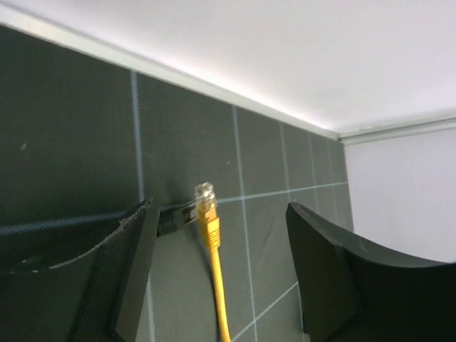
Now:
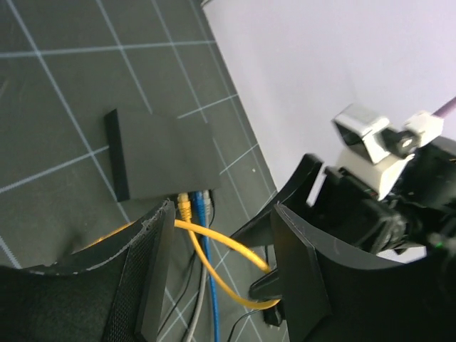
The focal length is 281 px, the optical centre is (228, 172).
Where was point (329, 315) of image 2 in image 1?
on the gripper
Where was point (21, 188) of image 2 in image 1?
[270, 311]
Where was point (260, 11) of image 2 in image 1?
[388, 168]
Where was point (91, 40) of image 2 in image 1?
[305, 179]
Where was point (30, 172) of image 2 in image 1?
[275, 296]
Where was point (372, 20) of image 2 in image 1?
out of view
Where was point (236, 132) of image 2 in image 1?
hidden
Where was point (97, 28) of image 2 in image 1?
[309, 170]
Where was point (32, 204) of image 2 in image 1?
[272, 327]
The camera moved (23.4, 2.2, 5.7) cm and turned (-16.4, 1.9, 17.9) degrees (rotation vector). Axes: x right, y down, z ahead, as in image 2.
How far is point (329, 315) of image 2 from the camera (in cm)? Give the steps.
Same point in image 1: it moves with the camera, so can't triangulate
Estimated depth ≈ 6.8 cm
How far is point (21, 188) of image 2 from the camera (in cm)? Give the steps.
Same point in image 1: (270, 311)
Lens distortion: small
Corrected for the turn = (270, 311) rotated by (16.4, -1.9, -17.9) degrees = (283, 206)
Shift in x = 283 - 21 = 262 px
Pixels from centre = 283 - 228 = 55 px
Depth = (focal length × move right - pixels from centre × move ahead) / shift = (281 × 23.4 - 55 × 5.7) / 262 = (6575.4 - 313.5) / 262 = 6261.9 / 262 = 23.9 cm
